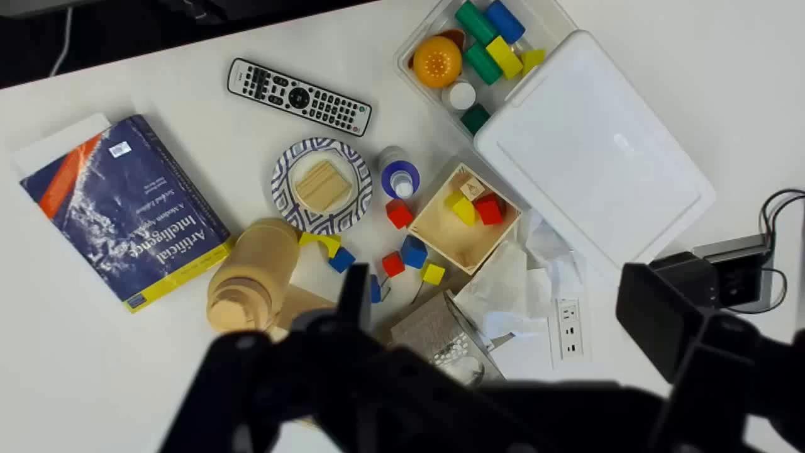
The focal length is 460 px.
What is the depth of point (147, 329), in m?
0.772
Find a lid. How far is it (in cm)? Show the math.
Position in the image: (582, 150)
Endpoints: (540, 213), (651, 109)
Size in the image = √((651 − 540)² + (213 − 109)²) = 152 px
Physical size ≈ 19.9 cm
Depth = focal length × physical size ÷ size in the image = 460 × 19.9 ÷ 152 = 60.2 cm
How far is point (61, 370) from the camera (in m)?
0.780
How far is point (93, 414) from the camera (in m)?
0.814
